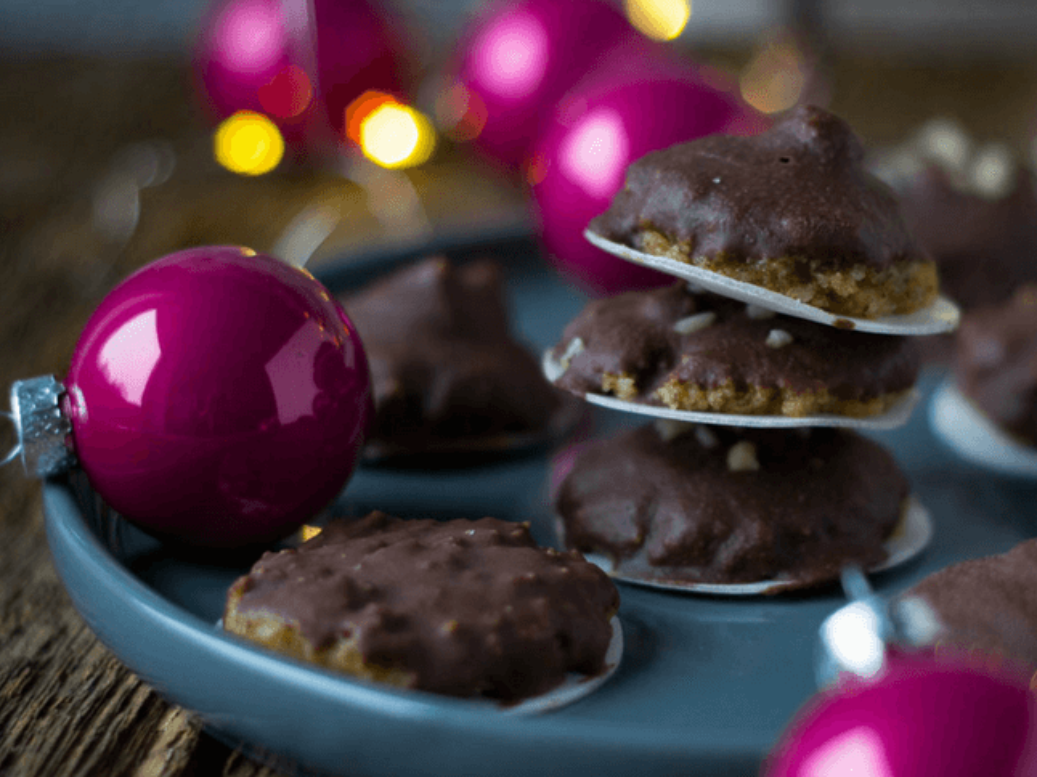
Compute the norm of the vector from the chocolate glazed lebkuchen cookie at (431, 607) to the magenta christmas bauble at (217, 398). ~4.9cm.
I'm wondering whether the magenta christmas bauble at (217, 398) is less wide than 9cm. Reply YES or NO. YES.
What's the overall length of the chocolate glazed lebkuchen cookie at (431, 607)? ~5.2cm.
